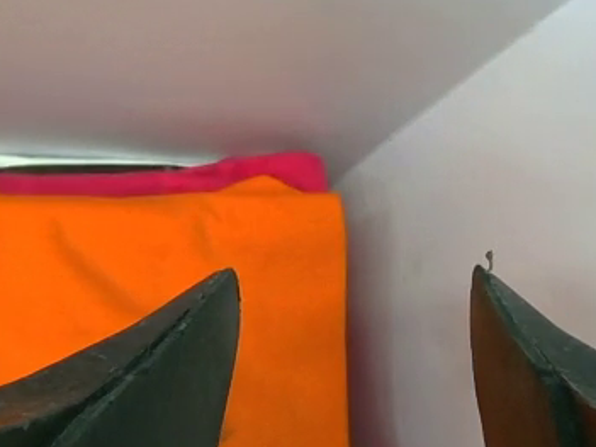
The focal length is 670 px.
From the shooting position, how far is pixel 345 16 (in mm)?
207

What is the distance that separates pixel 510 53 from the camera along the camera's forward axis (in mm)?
235

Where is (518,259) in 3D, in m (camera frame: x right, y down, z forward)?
(0.079, 0.013, 0.233)

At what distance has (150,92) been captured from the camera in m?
0.245

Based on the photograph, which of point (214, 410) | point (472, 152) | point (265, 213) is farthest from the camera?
point (265, 213)

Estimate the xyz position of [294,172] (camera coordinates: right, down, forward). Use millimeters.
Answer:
(-1, -22, 295)

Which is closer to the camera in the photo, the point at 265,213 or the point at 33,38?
the point at 33,38

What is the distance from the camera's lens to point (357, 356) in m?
0.340

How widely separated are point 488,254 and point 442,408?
2.88 inches

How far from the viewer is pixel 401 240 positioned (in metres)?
0.303

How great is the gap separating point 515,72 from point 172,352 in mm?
177

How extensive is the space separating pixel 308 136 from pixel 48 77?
11.4cm

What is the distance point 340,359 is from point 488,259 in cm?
8.1

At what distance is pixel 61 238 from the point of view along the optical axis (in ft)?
0.844

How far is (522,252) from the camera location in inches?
9.11

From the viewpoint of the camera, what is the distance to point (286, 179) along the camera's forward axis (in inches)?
11.53

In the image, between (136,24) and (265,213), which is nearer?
(136,24)

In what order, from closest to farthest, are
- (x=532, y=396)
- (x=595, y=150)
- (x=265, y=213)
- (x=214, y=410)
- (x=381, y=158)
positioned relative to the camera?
1. (x=532, y=396)
2. (x=214, y=410)
3. (x=595, y=150)
4. (x=265, y=213)
5. (x=381, y=158)

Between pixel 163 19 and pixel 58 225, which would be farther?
pixel 58 225

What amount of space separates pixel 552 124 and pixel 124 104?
0.503 ft

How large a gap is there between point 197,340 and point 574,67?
155mm

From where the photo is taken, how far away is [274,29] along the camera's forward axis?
21.2 cm

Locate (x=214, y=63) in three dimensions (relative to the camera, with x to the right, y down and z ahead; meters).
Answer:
(-0.028, -0.054, 0.230)
